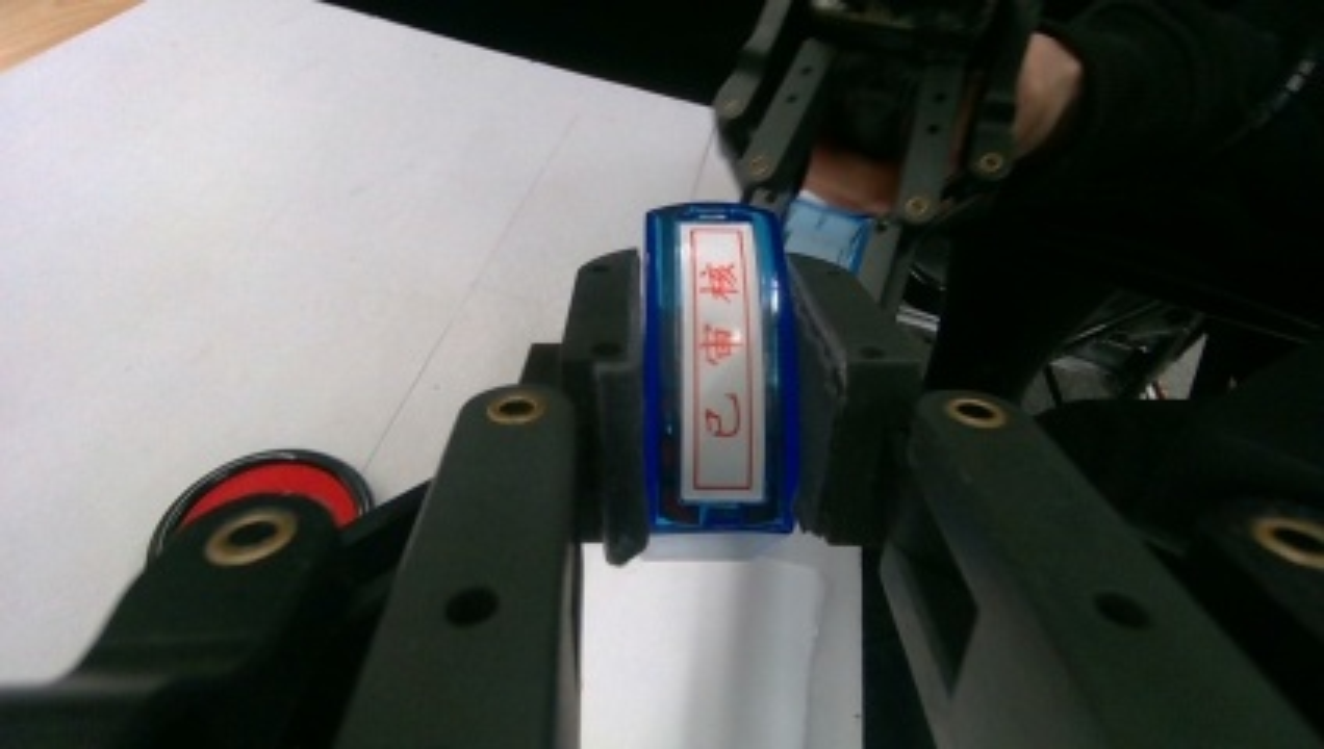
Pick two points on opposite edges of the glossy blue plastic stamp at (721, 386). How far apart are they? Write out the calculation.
True size ≈ 5.7 cm
Edges: (721, 204), (721, 553)
Apparent size = 553 - 204 = 349 px
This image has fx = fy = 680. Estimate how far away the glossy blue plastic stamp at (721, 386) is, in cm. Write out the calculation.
Depth = focal length · true size / apparent size = 680 · 5.7 / 349 = 11.1 cm
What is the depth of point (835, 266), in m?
0.11
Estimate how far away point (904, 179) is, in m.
0.17
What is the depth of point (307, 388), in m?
0.28
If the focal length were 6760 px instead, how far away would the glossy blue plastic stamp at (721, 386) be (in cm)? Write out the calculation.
Depth = focal length · true size / apparent size = 6760 · 5.7 / 349 = 110.4 cm
